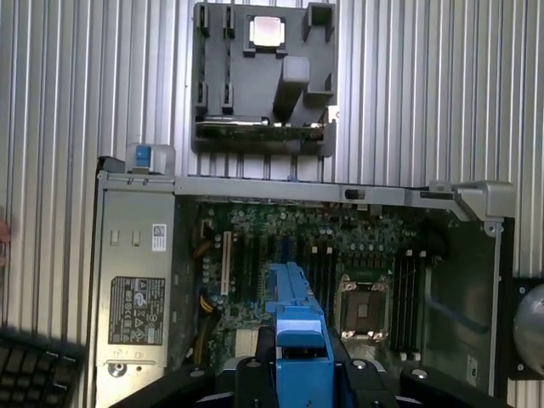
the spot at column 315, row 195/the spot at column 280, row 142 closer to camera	the spot at column 315, row 195
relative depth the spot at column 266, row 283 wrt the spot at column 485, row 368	12 cm
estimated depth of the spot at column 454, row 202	35 cm
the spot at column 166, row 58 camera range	48 cm
